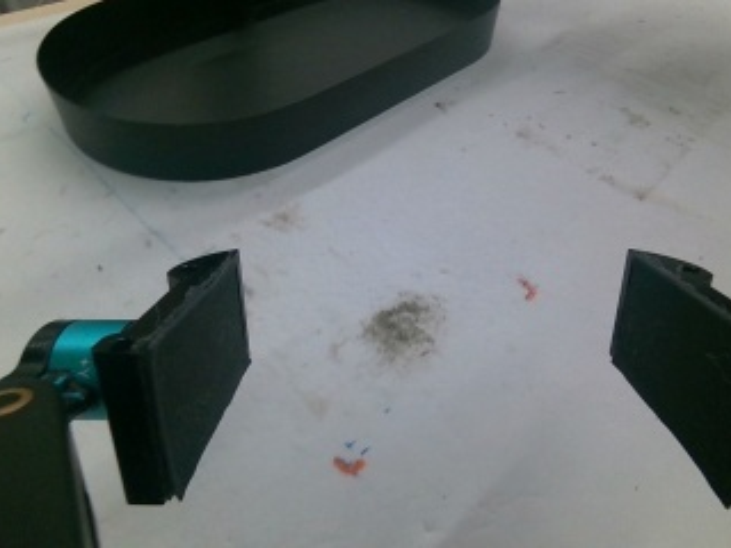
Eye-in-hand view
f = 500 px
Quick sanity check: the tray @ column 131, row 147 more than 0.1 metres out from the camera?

Yes

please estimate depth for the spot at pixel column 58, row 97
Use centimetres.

22.3 centimetres

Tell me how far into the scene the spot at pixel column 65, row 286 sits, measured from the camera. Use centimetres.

19.0 centimetres

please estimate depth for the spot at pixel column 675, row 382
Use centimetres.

8.4 centimetres

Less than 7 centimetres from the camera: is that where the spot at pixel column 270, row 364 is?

No

